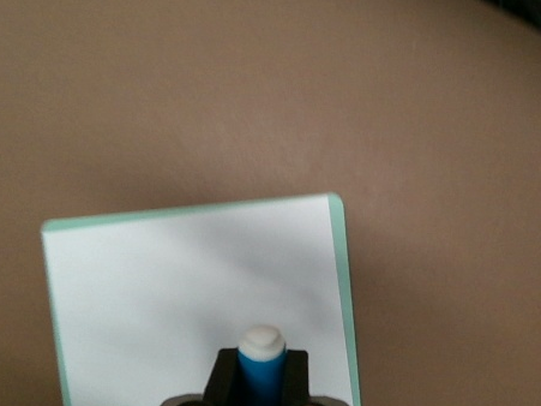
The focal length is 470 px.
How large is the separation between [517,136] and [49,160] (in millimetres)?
347

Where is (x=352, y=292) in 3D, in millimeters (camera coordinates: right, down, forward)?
(61, 67, 345)

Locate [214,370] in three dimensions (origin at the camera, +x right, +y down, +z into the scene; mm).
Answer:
(-17, 52, 143)

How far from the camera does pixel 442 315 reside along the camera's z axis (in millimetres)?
343

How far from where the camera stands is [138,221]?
34.6 centimetres

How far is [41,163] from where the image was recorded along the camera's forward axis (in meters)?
0.35

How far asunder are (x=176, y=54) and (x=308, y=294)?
0.659 ft

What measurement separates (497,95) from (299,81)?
0.487ft

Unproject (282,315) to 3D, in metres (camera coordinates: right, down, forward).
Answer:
(0.009, 0.084, 0.344)

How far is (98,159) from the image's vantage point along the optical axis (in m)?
0.35

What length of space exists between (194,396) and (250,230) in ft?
0.69

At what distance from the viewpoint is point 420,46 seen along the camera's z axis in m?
0.34

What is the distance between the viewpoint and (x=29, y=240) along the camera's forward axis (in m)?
0.35

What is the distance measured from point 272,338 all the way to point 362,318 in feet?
0.70

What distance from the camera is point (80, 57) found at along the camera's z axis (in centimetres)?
34.5

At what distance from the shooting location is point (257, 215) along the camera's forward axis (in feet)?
1.13

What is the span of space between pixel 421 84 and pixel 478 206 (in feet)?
0.33

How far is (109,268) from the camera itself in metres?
0.35
